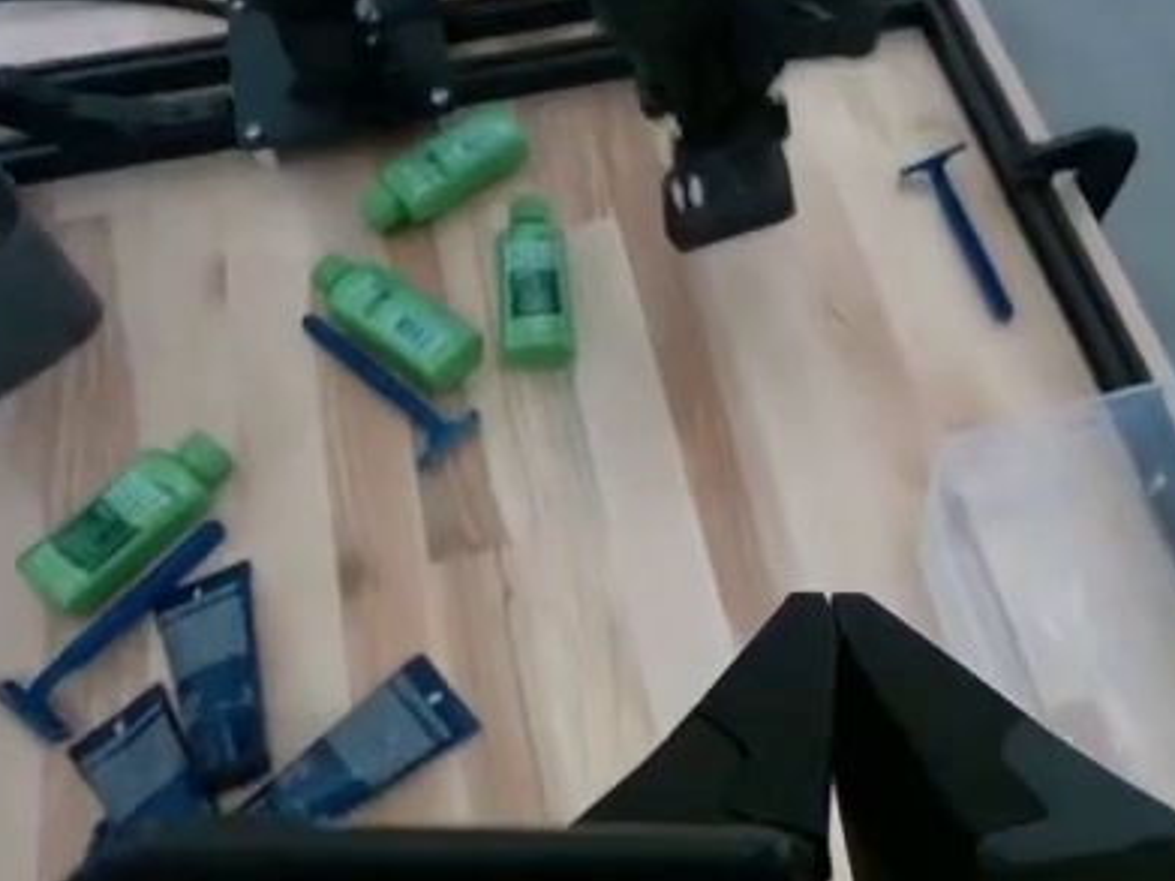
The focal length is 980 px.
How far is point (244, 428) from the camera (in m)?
0.50
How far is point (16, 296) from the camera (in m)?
0.47
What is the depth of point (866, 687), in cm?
8.2
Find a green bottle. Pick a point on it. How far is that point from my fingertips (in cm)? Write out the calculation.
Where the fingertips would meet: pixel (832, 629), depth ≈ 10.9 cm
Green bottle: pixel (79, 566), depth ≈ 44.1 cm
Forward = object depth - fingertip depth = 44.1 - 10.9 = 33.2 cm
Right of the fingertips ≈ -31.0 cm
Down from the fingertips ≈ 2.9 cm
Total distance = sqrt(forward^2 + right^2 + down^2) = sqrt(33.2^2 + (-31.0)^2 + 2.9^2) = 45.5 cm
